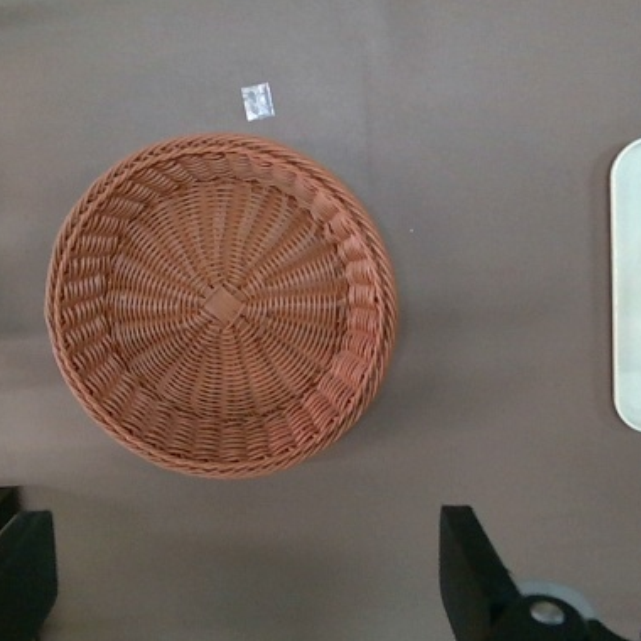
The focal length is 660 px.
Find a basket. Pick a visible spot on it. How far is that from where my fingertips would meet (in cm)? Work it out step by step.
Where the fingertips would meet: at (243, 487), depth ≈ 16.3 cm
Basket: at (221, 285), depth ≈ 58.8 cm
Ahead = object depth - fingertip depth = 58.8 - 16.3 = 42.5 cm
Right of the fingertips ≈ -5.1 cm
Down from the fingertips ≈ -4.5 cm
Straight-line distance = √(ahead² + right² + down²) = √(42.5² + (-5.1)² + (-4.5)²) = 43.0 cm
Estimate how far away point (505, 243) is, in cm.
58.5
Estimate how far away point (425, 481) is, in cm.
62.0
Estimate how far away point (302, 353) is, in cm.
59.2
